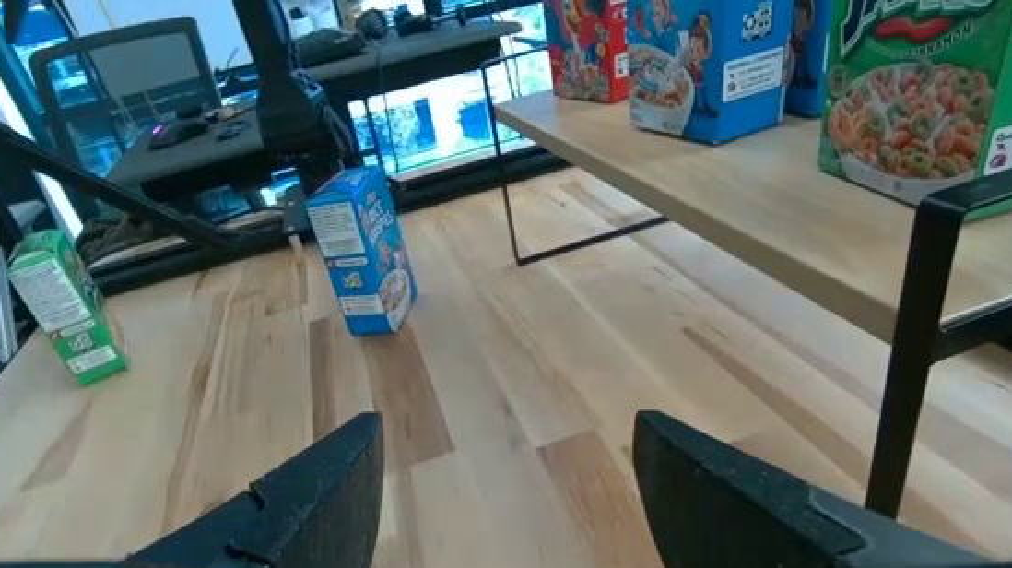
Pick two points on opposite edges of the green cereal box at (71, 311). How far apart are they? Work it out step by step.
Physical size ≈ 13.5 cm
Opposite edges: (25, 236), (109, 373)
Size in pixels = √((109 - 25)² + (373 - 236)²) = 161 px
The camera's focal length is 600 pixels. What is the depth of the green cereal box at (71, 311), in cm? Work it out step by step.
Depth = focal length · physical size / size in pixels = 600 · 13.5 / 161 = 50.3 cm
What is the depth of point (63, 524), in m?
0.38
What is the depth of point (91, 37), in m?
1.57
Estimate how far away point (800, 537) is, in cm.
6.1
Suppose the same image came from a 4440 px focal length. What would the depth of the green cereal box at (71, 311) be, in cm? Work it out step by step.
Depth = focal length · physical size / size in pixels = 4440 · 13.5 / 161 = 372.3 cm
